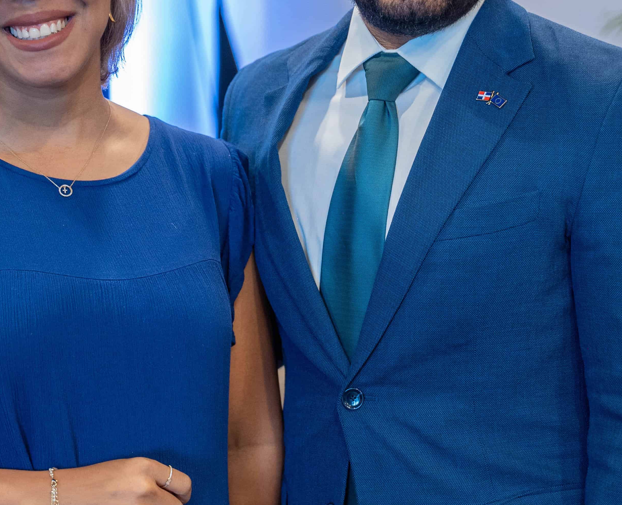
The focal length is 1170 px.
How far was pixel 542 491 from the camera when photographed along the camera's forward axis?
1506 mm

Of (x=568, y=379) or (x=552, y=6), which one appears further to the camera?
(x=552, y=6)

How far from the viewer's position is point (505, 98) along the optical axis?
58.6 inches

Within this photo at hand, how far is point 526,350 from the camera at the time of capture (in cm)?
148

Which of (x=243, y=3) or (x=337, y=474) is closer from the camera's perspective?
(x=337, y=474)

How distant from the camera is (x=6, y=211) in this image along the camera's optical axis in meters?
1.49

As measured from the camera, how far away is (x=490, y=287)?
1.45 m

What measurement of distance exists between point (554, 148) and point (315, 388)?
17.9 inches

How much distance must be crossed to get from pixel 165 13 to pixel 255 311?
8.56 metres

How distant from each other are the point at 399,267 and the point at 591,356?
26 centimetres

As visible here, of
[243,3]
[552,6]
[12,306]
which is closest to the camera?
[12,306]

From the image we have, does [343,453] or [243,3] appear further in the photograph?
[243,3]

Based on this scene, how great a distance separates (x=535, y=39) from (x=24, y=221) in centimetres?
71

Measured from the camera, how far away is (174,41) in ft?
32.7

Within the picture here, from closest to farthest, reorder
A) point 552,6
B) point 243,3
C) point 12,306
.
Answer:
point 12,306, point 552,6, point 243,3

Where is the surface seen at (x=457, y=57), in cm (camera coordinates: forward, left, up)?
(155, -19, 26)

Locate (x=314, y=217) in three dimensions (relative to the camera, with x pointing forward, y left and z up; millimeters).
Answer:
(1606, -5, 48)

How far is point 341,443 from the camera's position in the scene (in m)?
1.55

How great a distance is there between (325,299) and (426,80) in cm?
33

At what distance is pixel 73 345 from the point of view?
4.78 ft

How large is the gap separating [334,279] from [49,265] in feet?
1.22

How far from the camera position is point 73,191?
1.55 metres

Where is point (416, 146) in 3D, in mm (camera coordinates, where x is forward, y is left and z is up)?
(1565, -141, 142)
